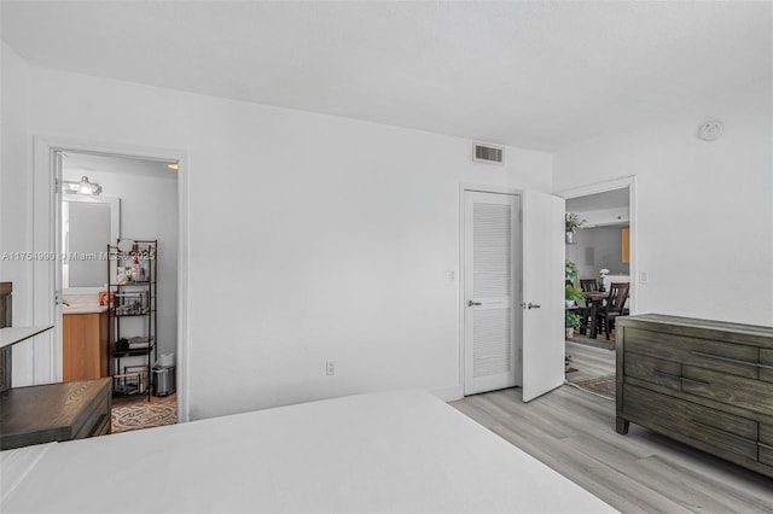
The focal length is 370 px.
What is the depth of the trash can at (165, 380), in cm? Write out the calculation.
Edges: (163, 365), (163, 397)
True size ~ 31.0 cm
Size in the image = 397 - 365 = 32 px
Depth = focal length * true size / size in the image = 370 * 31.0 / 32 = 358.4 cm
